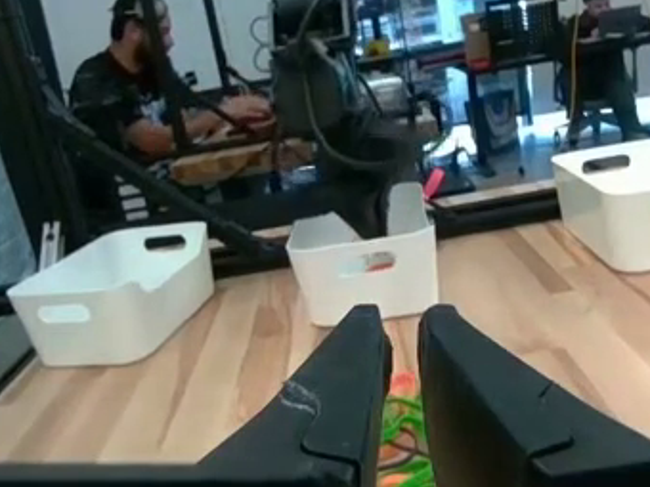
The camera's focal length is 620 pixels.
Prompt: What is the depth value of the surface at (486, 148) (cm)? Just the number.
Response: 362.7

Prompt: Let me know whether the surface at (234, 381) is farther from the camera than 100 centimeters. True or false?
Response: False.

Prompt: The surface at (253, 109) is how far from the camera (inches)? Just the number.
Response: 69.1

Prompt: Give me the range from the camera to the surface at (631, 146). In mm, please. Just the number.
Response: 716

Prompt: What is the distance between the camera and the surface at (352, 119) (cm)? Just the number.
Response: 53.1

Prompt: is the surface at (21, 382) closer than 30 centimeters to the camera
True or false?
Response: False.

